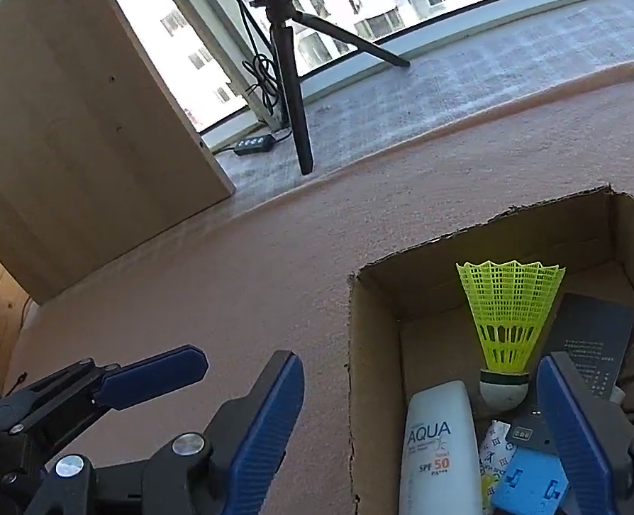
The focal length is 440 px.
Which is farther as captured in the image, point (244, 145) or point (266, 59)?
point (244, 145)

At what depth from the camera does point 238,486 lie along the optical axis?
0.075 m

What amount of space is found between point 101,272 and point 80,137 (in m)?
0.226

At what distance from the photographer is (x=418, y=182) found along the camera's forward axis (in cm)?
36.9

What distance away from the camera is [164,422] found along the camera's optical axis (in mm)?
375

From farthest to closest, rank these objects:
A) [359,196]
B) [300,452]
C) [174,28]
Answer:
1. [174,28]
2. [359,196]
3. [300,452]

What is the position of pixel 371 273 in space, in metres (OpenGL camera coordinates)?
(0.032, -0.009, -0.258)

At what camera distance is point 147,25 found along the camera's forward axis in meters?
0.508

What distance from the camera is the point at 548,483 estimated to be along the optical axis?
16.7cm

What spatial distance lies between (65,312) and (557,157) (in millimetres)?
735

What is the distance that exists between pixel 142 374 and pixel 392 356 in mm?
149

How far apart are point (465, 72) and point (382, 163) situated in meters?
0.158

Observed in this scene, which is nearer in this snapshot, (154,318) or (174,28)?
(154,318)

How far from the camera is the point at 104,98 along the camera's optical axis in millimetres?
466

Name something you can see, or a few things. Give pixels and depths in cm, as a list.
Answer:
- small blue case (532, 484): 17.3 cm
- dark card (593, 340): 19.7 cm
- yellow shuttlecock (510, 320): 19.9 cm
- white sunscreen tube (441, 504): 17.5 cm

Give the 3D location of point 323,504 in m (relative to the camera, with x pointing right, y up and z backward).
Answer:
(-0.003, -0.158, -0.251)

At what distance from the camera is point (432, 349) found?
0.874 ft

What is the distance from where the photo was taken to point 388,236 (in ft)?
1.154
